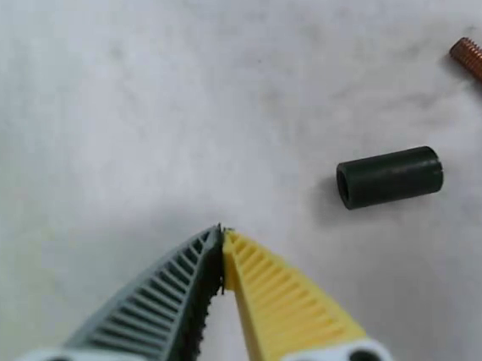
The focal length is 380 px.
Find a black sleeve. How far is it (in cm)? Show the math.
Pixel: (390, 177)
Edge pixels: (385, 153), (395, 201)
Size in pixels = √((395 − 385)² + (201 − 153)²) = 49 px
True size ≈ 1.8 cm
Depth = focal length × true size / size in pixels = 380 × 1.8 / 49 = 14.0 cm
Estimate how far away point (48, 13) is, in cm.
17.8
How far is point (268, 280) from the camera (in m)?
0.103
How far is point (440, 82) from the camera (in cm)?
16.1
